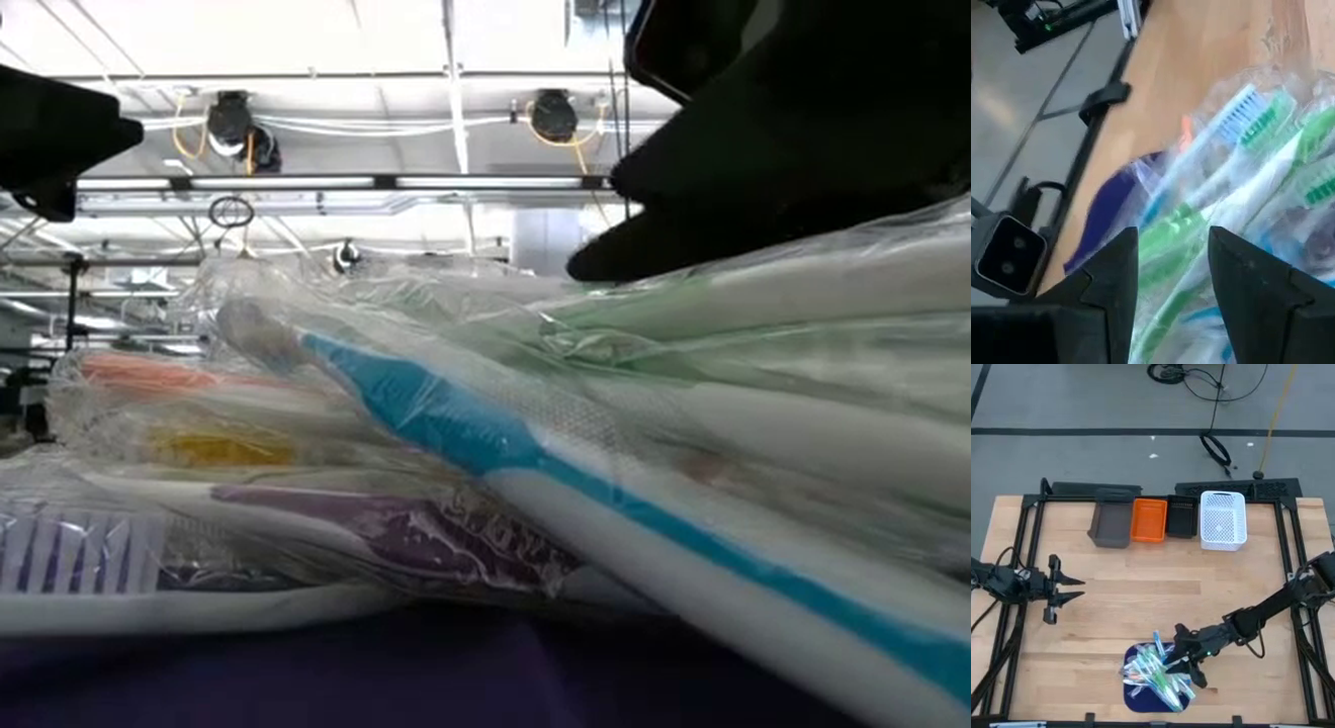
How much distance separates the camera from the green toothbrush at x=1163, y=248? Roughly is fine.
5 inches
